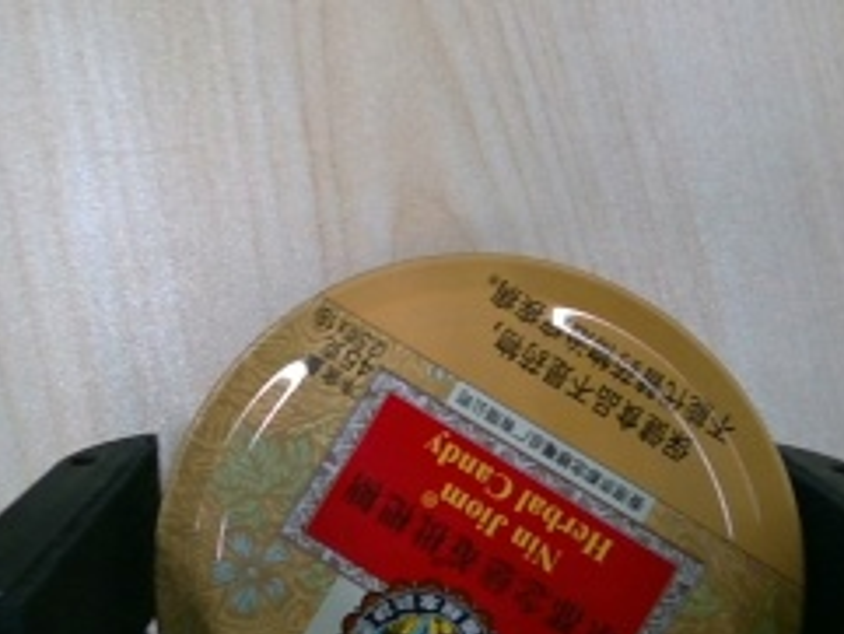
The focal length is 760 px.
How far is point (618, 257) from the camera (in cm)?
10.6
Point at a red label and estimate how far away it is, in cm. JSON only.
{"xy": [432, 516], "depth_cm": 8.2}
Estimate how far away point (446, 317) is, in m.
0.082
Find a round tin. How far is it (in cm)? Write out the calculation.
Location: (481, 551)
Edges: (162, 546), (800, 546)
Size in pixels = 800 - 162 = 638 px
True size ~ 6.7 cm
Distance = focal length * true size / size in pixels = 760 * 6.7 / 638 = 8.0 cm
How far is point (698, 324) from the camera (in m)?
0.105
